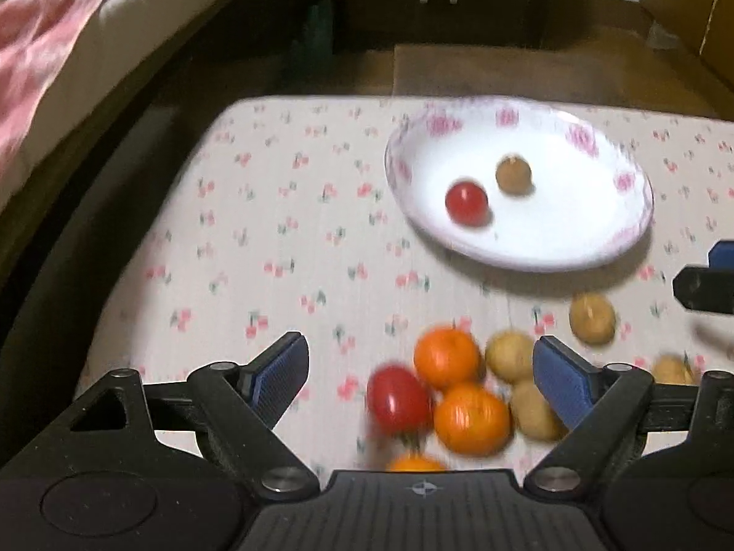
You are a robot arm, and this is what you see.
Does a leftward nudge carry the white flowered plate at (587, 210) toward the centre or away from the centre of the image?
toward the centre

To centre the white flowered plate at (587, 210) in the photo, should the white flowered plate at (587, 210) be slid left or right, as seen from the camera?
left

